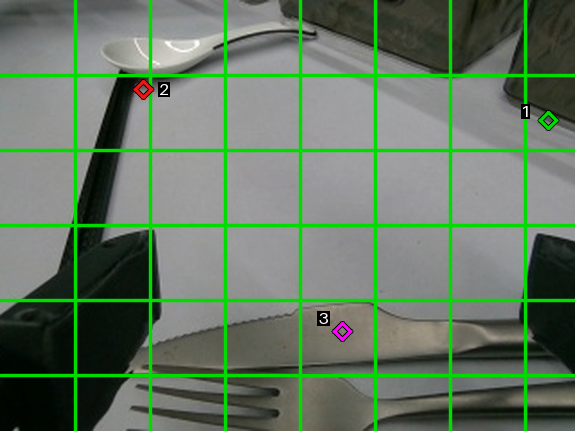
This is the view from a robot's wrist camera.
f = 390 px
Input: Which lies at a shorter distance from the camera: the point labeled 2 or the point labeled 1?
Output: It looks like the point labeled 1 is nearer.
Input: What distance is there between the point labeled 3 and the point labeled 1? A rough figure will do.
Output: Best guess: 14 cm.
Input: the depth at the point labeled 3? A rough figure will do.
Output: Depth: 13 cm.
